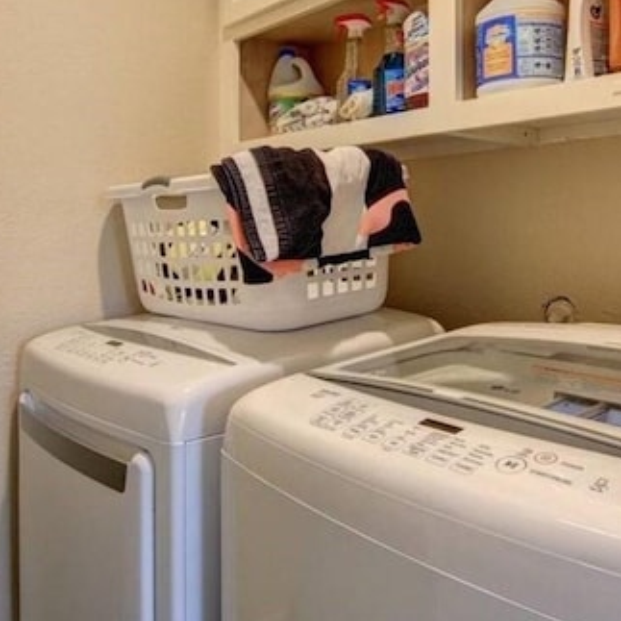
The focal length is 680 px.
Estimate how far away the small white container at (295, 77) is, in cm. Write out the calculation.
Edges: (267, 89), (323, 89)
Physical size ~ 15.1 cm
Size in pixels = 323 - 267 = 56 px
Depth = focal length * physical size / size in pixels = 680 * 15.1 / 56 = 183.4 cm
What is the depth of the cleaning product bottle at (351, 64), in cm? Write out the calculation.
Edges: (342, 14), (342, 105)
Physical size ~ 22.0 cm
Size in pixels = 105 - 14 = 91 px
Depth = focal length * physical size / size in pixels = 680 * 22.0 / 91 = 164.4 cm
